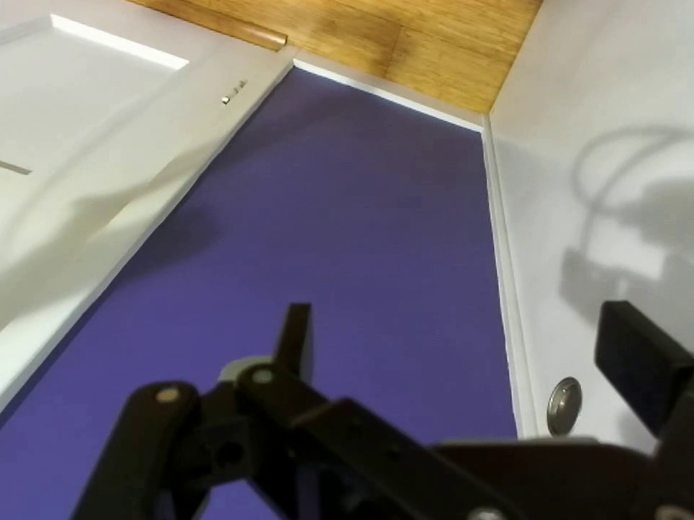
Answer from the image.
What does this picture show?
It shows a black gripper in front of a smooth purple surface edged in white, with white panels on both sides and wood at the top.
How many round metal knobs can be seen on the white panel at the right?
Just one.
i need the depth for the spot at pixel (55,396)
Approx. 449 millimetres.
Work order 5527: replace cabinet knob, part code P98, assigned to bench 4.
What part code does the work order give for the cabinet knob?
The part code is P98.
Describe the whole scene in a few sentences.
A flat purple surface fills the middle of the view, with white panels on either side and a strip of golden-brown wood at the top. The panel on the right has a round metal knob and some soft shadows on it. Dark gripper parts reach in along the bottom and right.
